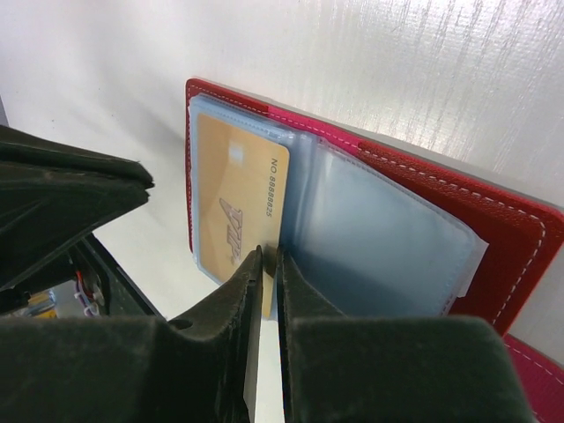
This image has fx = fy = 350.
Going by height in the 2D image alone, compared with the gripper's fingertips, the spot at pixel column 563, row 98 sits higher.
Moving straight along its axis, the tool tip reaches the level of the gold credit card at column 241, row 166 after 1.0 in.
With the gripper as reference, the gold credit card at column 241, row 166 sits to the left.
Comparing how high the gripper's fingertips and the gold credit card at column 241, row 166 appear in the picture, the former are lower.
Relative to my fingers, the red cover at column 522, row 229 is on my right.
